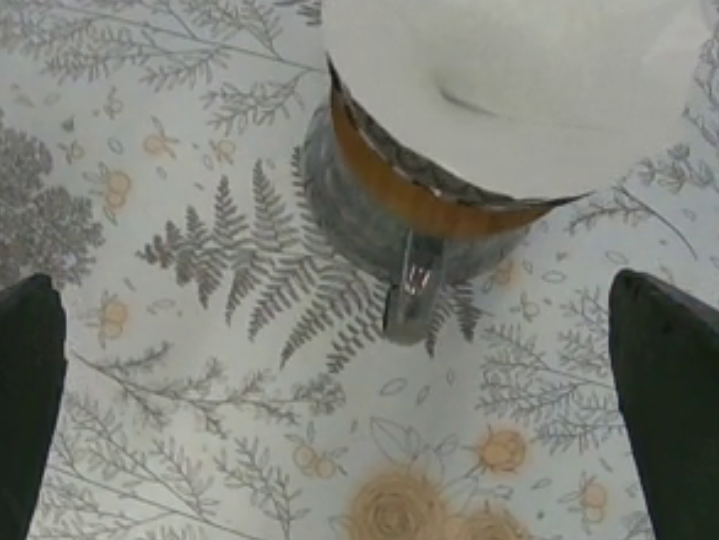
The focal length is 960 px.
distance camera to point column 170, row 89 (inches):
17.8
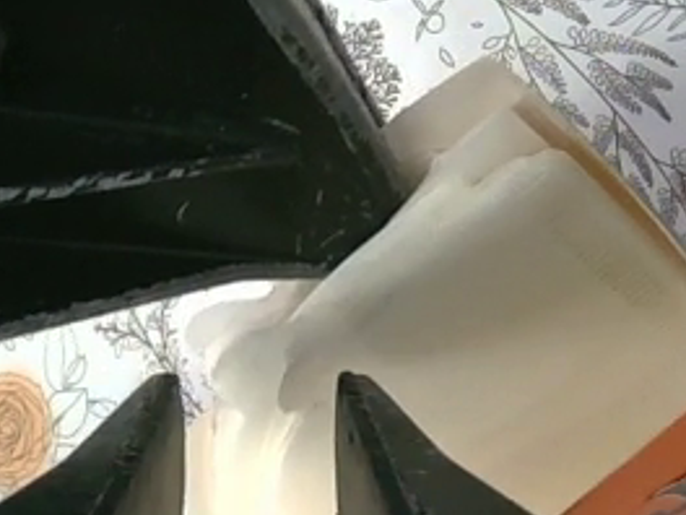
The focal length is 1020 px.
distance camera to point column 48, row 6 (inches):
4.0
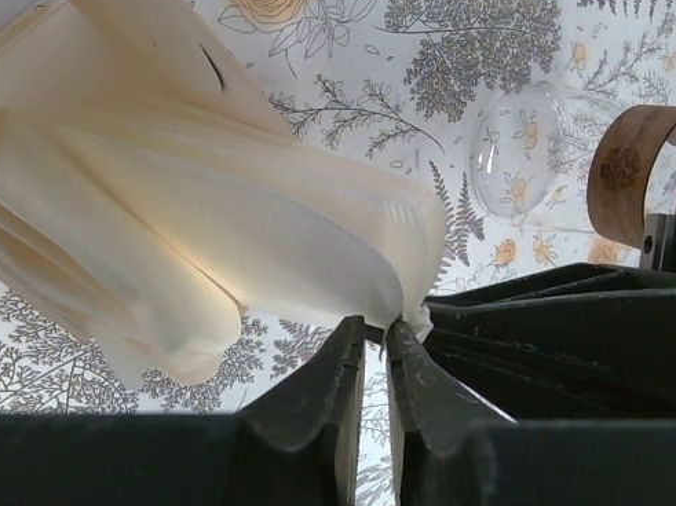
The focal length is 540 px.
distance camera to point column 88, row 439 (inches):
1.3
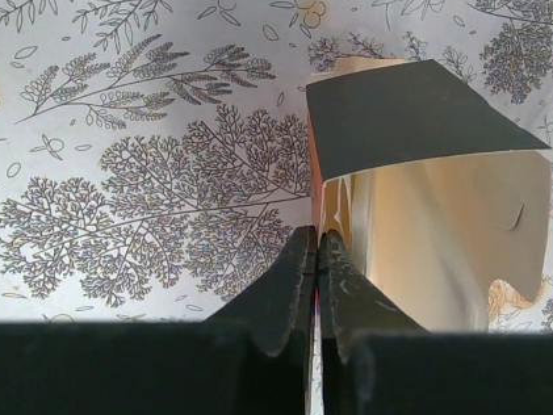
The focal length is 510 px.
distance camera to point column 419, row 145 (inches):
5.0
